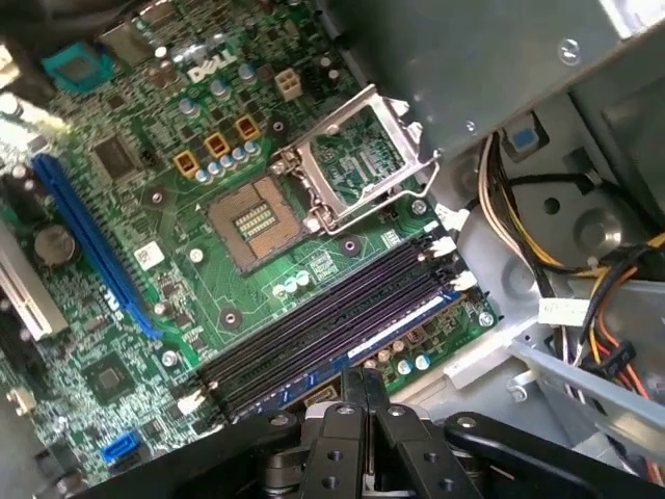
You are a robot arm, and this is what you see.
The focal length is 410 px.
<question>How wide is the processor chip located at x=253, y=218 where the fingers would close on it in cm? Answer in a sentence.</question>
<answer>The real width of the processor chip located at x=253, y=218 is roughly 3.9 centimeters.</answer>
<question>Work out how far the motherboard located at x=224, y=255 is from the processor chip located at x=253, y=218. Measure in cm. Answer in a sentence.</question>
<answer>The distance of the motherboard located at x=224, y=255 from the processor chip located at x=253, y=218 is about 2.5 centimeters.</answer>
